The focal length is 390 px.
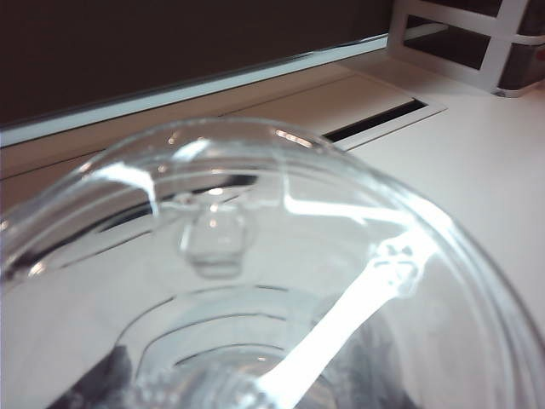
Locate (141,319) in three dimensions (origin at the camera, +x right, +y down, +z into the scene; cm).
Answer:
(-6.4, 5.2, 17.9)

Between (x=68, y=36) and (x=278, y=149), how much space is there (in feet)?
0.54

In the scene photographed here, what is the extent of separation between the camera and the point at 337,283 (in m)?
0.19

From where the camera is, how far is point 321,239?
21.7cm

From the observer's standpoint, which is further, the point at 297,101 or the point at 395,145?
the point at 297,101

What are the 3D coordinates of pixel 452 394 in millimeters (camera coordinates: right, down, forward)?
(67, 73, 151)

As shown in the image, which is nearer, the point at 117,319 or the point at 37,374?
the point at 37,374

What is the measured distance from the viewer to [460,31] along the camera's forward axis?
383mm

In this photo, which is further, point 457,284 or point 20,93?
point 20,93

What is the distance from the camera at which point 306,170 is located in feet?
0.88

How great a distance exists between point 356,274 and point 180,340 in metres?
0.09

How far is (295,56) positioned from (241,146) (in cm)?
16.7

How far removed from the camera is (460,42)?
0.39 m

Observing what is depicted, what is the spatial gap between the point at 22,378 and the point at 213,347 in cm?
7.7

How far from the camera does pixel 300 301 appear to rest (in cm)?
18.6

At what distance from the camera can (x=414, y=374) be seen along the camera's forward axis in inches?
6.19

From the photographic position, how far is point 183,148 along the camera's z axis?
285 millimetres

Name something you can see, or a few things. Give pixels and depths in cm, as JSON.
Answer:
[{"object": "cup", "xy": [255, 212], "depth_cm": 23.4}]
